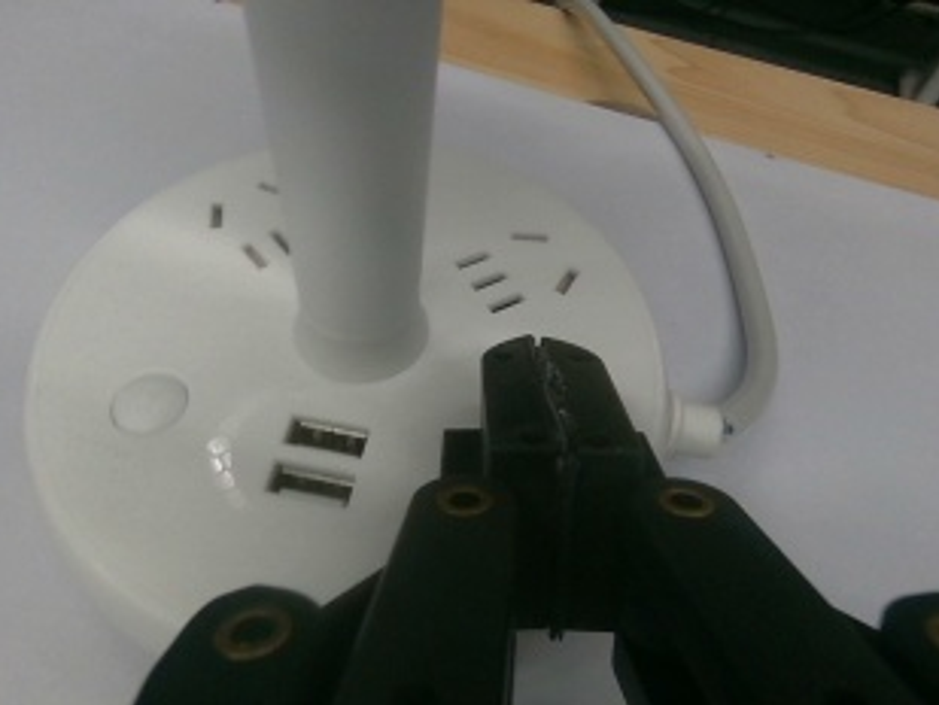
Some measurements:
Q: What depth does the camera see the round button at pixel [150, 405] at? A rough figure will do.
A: 11 centimeters
